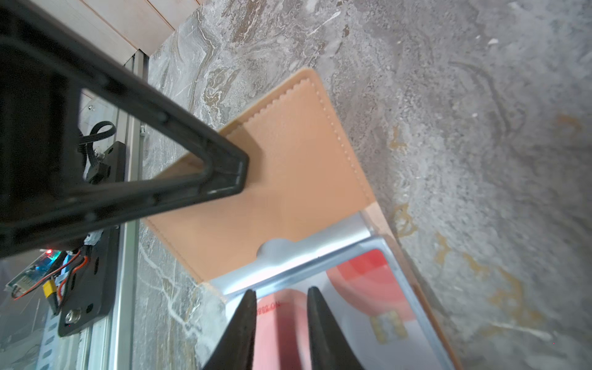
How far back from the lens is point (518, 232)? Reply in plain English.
The camera sees point (518, 232) at a depth of 8 cm.
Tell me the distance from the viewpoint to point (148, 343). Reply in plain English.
In camera coordinates, point (148, 343) has a depth of 15 cm.
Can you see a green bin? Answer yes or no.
no
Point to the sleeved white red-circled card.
(368, 288)
